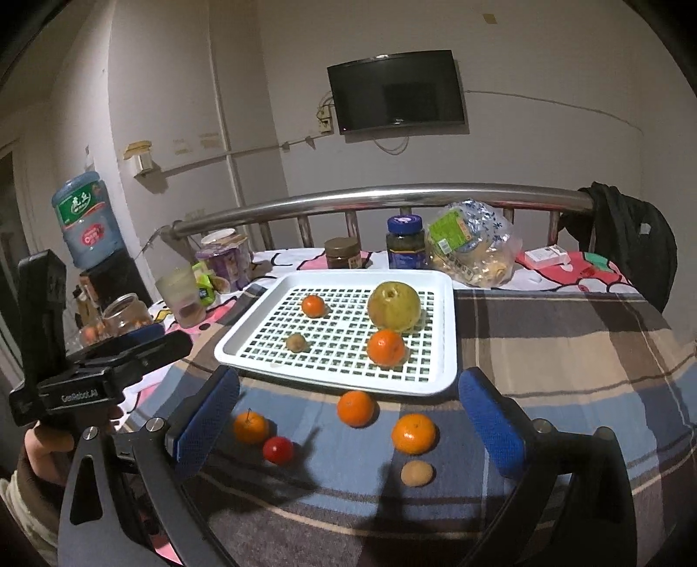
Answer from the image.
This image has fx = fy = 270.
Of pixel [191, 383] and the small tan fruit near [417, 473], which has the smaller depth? the small tan fruit near [417, 473]
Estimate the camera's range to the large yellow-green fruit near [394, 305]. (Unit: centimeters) 32 cm
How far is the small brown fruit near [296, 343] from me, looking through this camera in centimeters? 35 cm
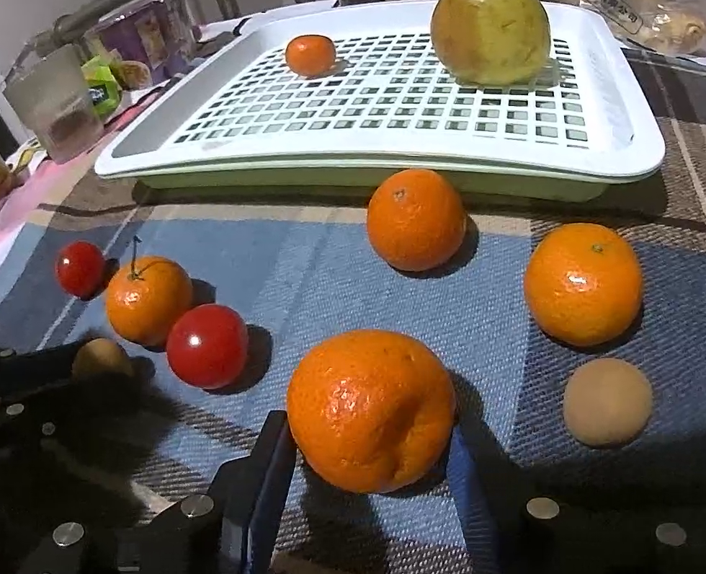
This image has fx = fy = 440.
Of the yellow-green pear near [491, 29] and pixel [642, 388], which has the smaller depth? pixel [642, 388]
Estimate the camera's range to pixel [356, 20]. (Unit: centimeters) 35 cm
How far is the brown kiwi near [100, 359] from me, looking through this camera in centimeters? 15 cm
